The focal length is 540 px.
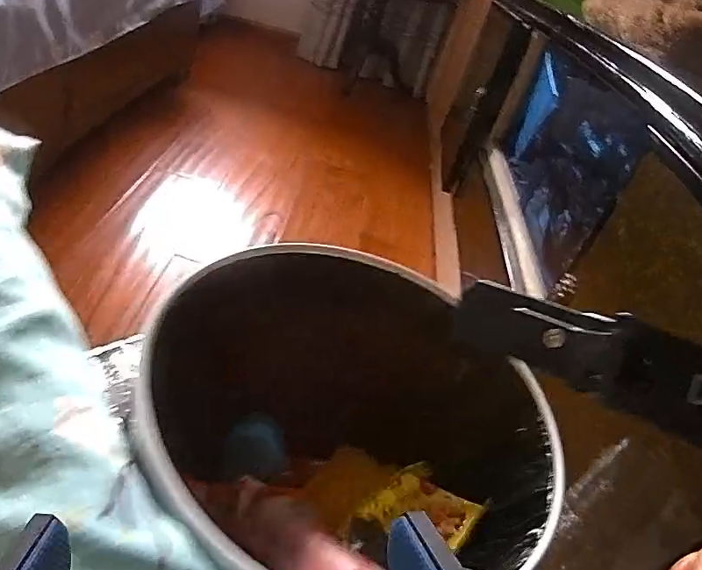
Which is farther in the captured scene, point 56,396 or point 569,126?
point 569,126

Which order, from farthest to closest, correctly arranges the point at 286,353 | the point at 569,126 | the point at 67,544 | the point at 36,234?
1. the point at 36,234
2. the point at 569,126
3. the point at 286,353
4. the point at 67,544

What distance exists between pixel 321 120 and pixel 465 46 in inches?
21.12

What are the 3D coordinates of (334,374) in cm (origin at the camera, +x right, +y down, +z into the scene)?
(-1.0, 5.4, 32.8)

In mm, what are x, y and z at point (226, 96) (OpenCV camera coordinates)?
(-371, -624, 1662)

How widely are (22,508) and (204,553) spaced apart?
57 mm

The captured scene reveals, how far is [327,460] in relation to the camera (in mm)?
329

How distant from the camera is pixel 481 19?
145.1 cm

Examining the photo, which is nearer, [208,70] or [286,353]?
[286,353]

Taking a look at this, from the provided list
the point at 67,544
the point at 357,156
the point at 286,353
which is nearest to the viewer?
the point at 67,544

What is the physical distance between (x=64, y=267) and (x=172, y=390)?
2.451 feet

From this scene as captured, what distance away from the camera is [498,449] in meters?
0.276

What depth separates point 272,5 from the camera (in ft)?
7.494

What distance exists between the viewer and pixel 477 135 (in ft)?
3.722

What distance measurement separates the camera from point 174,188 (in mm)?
1149

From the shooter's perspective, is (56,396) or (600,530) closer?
(56,396)

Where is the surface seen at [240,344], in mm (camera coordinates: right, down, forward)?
(-60, 32, 290)

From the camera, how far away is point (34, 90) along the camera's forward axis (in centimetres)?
81.1

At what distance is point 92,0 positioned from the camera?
87.8 centimetres

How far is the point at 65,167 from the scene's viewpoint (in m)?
1.085

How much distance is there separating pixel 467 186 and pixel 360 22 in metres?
1.362

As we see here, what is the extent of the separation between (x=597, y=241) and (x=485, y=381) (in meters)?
0.292

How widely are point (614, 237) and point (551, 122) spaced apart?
1.430ft
